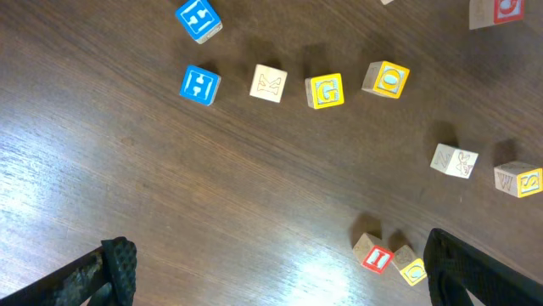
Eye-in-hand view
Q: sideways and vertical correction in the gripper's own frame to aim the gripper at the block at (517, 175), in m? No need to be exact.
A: right 0.28 meters / down 0.09 meters
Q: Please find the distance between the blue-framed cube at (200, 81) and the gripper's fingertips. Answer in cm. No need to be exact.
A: 20 centimeters
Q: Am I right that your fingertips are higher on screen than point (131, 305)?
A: yes
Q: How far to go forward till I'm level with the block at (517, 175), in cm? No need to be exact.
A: 20 centimeters
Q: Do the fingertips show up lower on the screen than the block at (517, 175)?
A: yes
